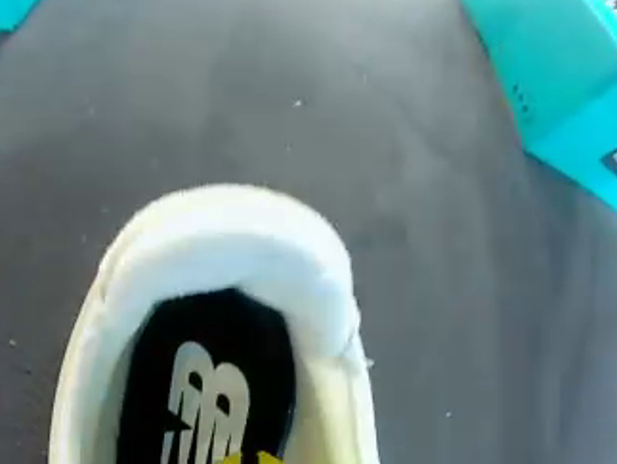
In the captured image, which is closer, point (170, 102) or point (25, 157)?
point (25, 157)

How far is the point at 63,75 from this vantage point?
0.635 feet

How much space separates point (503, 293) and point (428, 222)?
0.072 m

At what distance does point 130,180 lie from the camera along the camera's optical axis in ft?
0.599

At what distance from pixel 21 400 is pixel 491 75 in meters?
0.452

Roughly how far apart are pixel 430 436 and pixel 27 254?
0.222m

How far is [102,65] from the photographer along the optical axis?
0.670 feet

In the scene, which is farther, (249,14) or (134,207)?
(249,14)

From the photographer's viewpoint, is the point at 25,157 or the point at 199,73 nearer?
the point at 25,157

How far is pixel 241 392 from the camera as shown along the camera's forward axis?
0.105 metres

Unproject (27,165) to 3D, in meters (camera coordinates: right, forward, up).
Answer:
(-0.138, 0.166, 0.041)

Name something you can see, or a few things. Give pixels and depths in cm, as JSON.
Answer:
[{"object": "dark insole", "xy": [207, 392], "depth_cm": 10.2}]

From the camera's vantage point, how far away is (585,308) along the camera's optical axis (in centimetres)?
28.6

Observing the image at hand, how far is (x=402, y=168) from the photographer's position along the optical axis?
250 millimetres

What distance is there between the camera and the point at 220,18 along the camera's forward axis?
0.829ft

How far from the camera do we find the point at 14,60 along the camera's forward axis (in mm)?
187

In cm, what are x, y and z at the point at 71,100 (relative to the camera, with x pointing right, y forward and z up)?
(-12.7, 18.9, 8.0)

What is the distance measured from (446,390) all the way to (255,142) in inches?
6.77
